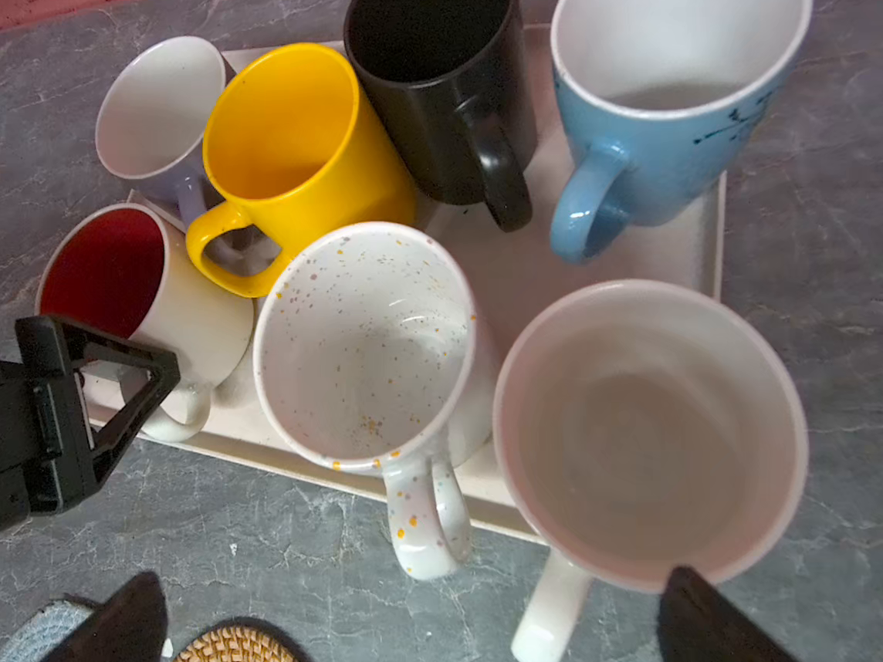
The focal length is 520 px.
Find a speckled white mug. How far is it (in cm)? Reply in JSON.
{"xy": [375, 355], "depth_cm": 28.1}
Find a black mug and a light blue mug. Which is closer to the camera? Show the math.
Black mug: pixel (431, 34), depth: about 27.3 cm
Light blue mug: pixel (684, 11), depth: about 21.2 cm
Comparison: 21.2 < 27.3
Answer: light blue mug
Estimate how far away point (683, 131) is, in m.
0.17
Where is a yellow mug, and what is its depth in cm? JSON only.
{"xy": [282, 107], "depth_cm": 27.2}
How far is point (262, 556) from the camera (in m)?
0.28
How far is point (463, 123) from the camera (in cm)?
22.8
